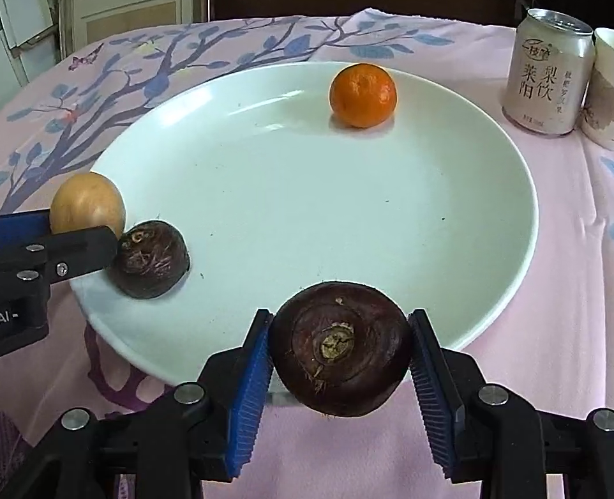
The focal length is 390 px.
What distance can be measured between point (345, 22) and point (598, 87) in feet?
0.985

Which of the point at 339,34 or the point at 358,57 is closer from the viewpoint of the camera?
the point at 358,57

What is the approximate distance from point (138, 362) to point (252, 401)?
0.067 meters

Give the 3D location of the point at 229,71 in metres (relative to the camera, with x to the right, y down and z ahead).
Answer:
(-0.082, -0.178, 0.366)

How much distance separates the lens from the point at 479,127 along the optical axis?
0.219 meters

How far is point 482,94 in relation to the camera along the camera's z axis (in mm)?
299

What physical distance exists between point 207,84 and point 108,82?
0.651 ft

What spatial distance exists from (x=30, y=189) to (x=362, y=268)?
0.283 metres

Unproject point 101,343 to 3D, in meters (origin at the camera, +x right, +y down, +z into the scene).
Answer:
(-0.106, 0.049, 0.178)

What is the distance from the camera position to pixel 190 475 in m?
0.057

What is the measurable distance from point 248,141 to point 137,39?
0.354 m

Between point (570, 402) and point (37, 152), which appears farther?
point (37, 152)

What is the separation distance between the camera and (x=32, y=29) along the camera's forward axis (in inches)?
38.80

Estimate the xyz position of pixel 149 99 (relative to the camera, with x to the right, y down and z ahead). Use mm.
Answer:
(-157, -141, 342)

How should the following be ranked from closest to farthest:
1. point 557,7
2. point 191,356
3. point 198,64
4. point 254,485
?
point 254,485
point 191,356
point 198,64
point 557,7

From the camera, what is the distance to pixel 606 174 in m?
0.217

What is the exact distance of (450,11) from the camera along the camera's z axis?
82.8 cm

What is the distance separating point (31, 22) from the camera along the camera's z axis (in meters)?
0.967

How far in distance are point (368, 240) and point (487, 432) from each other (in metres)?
0.142

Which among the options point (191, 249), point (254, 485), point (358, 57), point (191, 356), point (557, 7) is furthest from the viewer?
point (557, 7)

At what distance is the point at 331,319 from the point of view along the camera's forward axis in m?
0.110

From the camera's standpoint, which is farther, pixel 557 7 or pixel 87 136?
pixel 557 7

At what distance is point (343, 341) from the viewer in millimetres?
107
